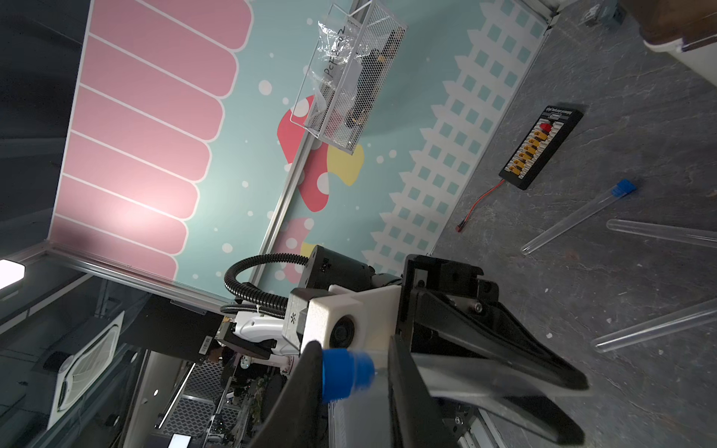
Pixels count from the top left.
distant one of the surface at [211, 197], the surface at [189, 342]	the surface at [189, 342]
further back: the surface at [251, 231] or the surface at [543, 223]	the surface at [251, 231]
lens-to-surface at [263, 161] distance	25.6 in
